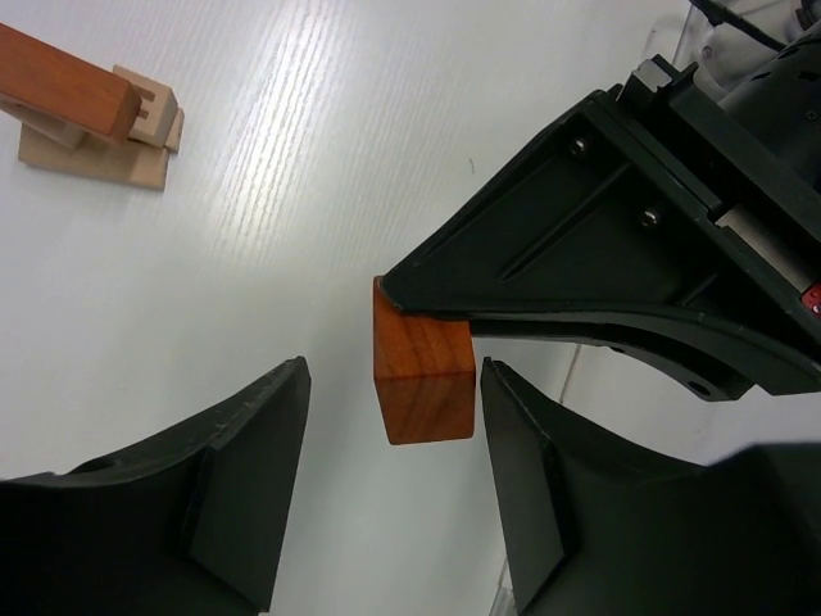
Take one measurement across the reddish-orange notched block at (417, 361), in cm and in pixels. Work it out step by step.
Real size ≈ 3.0 cm
Edge pixels: (373, 361), (475, 361)
Size in the image = 475 − 373 = 102 px
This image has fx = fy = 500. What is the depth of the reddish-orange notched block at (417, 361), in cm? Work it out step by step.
Depth = focal length × real size / size in the image = 500 × 3.0 / 102 = 14.7 cm
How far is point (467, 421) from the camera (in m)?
0.164
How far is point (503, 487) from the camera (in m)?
0.115
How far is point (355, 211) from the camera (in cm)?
35.6
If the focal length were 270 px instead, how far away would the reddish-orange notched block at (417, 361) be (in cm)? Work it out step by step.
Depth = focal length × real size / size in the image = 270 × 3.0 / 102 = 7.9 cm
